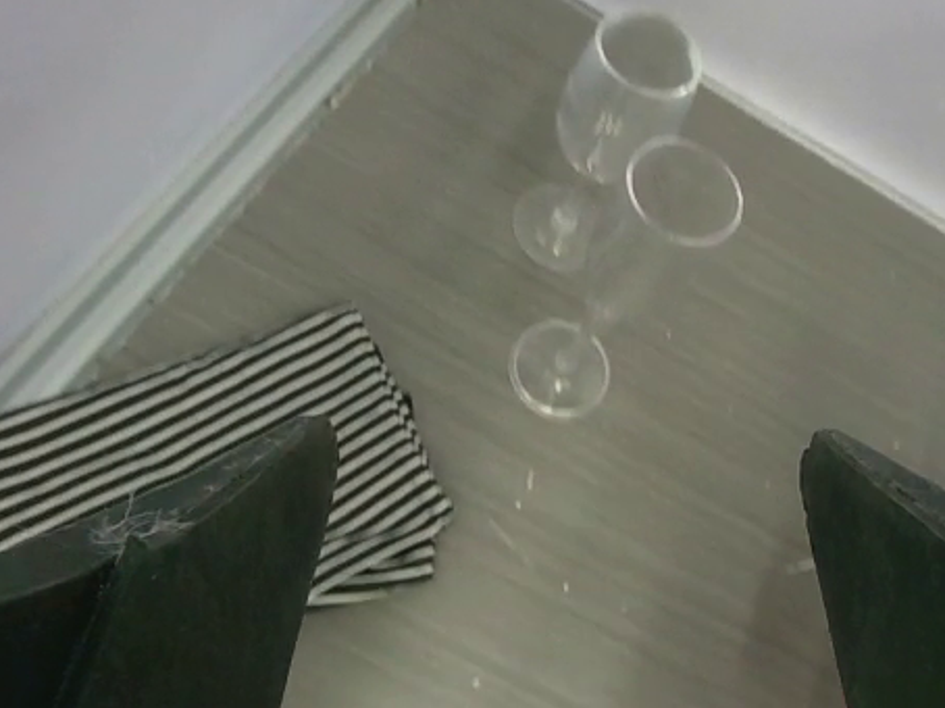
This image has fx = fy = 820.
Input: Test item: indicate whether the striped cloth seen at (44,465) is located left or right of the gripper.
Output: left
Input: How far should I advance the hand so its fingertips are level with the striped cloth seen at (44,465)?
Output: 130 millimetres
